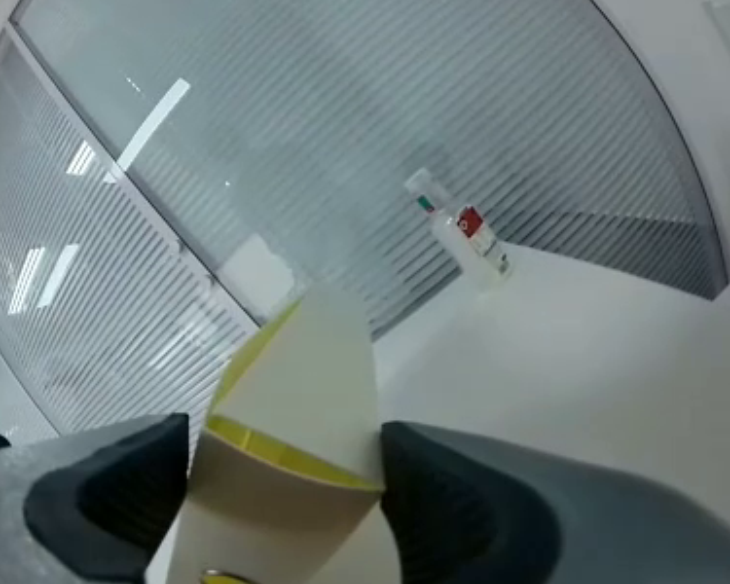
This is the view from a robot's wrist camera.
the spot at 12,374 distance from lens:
65.0 cm
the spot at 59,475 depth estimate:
3.1 cm
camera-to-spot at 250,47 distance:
47.4 cm
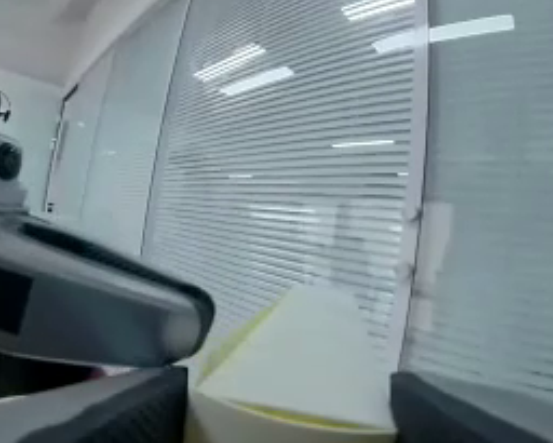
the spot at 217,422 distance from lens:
7.8 cm
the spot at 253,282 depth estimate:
84.9 cm
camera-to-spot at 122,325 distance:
9.0 cm
